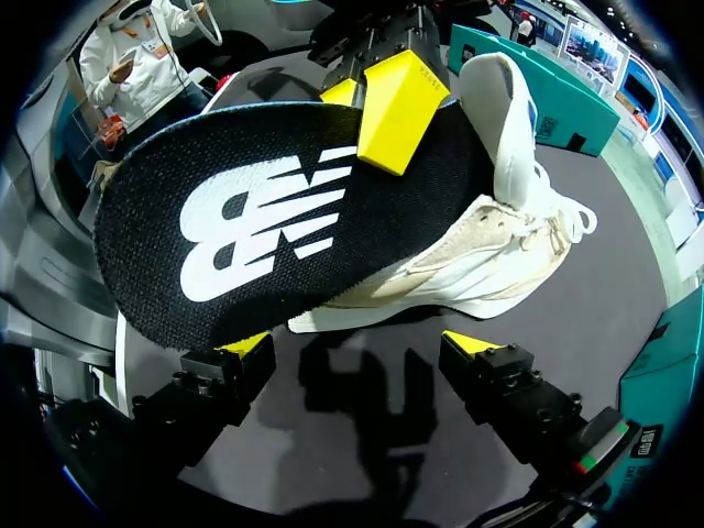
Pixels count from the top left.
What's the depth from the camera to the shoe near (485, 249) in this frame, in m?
Looks like 0.102 m.

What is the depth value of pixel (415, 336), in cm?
It's roughly 16.9 cm from the lens.

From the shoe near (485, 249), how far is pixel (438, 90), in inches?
Roughly 3.0 in.

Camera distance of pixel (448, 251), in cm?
I'd say 9.7 cm.

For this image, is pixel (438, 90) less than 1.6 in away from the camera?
No

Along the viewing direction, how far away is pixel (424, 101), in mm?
Around 63 mm.

